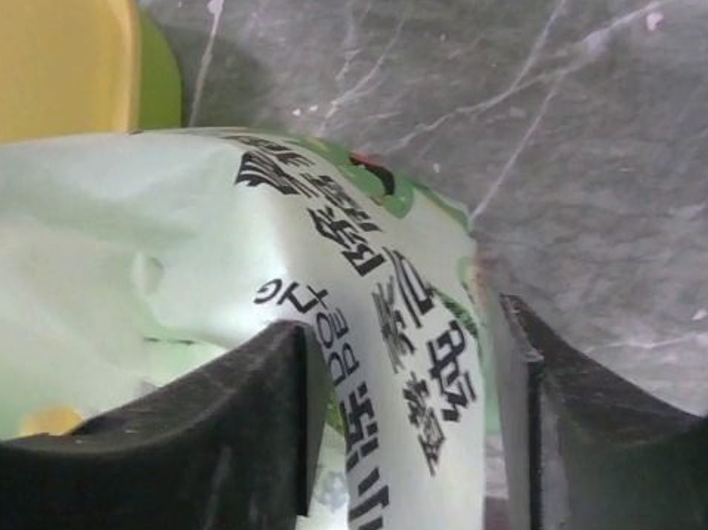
Depth-wise, the surface at (615, 353) or the surface at (225, 396): which comes first? Use a full sentence.
=> Comparing the surface at (615, 353) with the surface at (225, 396), the nearer to the camera is the surface at (225, 396).
Estimate depth: the surface at (492, 99). Use a full sentence.
=> From the lens, the surface at (492, 99) is about 35 centimeters away.
please estimate depth for the surface at (676, 327)
Use a full sentence.
=> Measured from the camera, the surface at (676, 327) is 32 centimeters away.
i need the depth for the surface at (693, 5)
Use a full sentence.
=> The distance between the lens and the surface at (693, 5) is 31 centimeters.
Hey, which is nearer the camera, the surface at (624, 420) or the surface at (509, 182)? Use a full sentence.
=> Depth-wise, of the surface at (624, 420) and the surface at (509, 182), the nearer is the surface at (624, 420).
